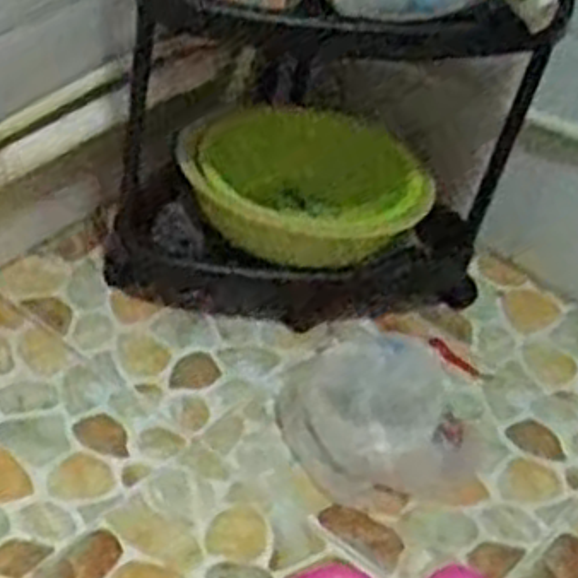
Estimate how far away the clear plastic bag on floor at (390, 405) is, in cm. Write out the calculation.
Edges: (274, 413), (473, 413)
Actual size ≈ 19.3 cm
Size in pixels = 473 - 274 = 199 px
Focal length ≈ 1180 px
Distance = focal length × actual size / size in pixels = 1180 × 19.3 / 199 = 114.4 cm
